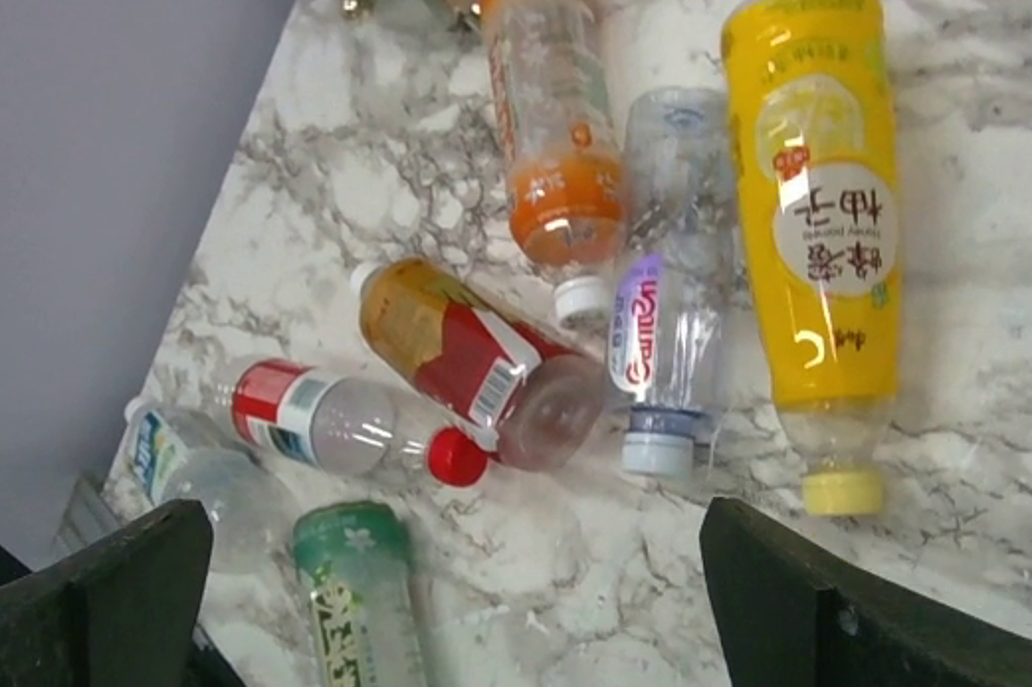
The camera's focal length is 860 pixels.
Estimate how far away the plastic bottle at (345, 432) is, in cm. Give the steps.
Real size ≈ 5.9 cm
Endpoints: (336, 474), (358, 379)
Size in the image = √((358 − 336)² + (474 − 379)²) = 98 px
Depth = focal length × real size / size in the image = 860 × 5.9 / 98 = 51.8 cm
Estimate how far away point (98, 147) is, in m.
0.71
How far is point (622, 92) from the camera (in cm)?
48.5
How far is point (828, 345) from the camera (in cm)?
33.2
